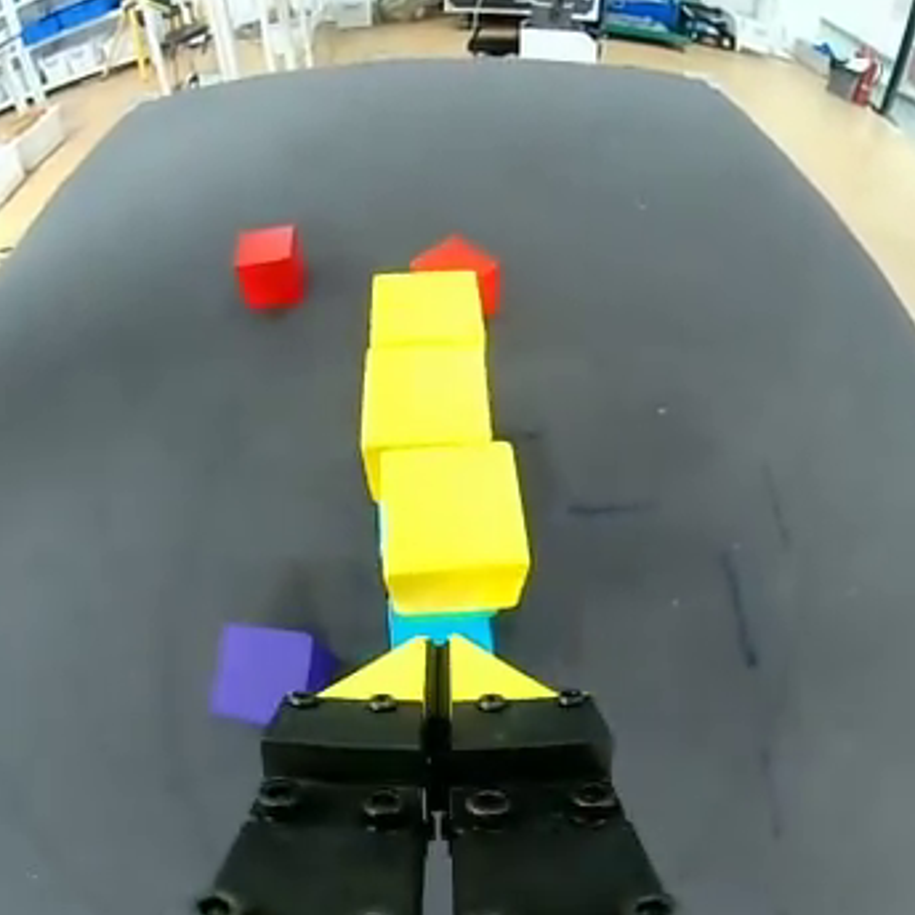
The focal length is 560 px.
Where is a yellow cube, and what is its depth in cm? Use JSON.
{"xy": [456, 549], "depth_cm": 11.3}
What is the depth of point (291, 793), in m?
0.062
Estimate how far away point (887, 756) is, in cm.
14.8
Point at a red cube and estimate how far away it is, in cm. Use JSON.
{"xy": [267, 256], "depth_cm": 26.2}
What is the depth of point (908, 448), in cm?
23.1
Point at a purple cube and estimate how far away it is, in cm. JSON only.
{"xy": [267, 663], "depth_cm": 15.2}
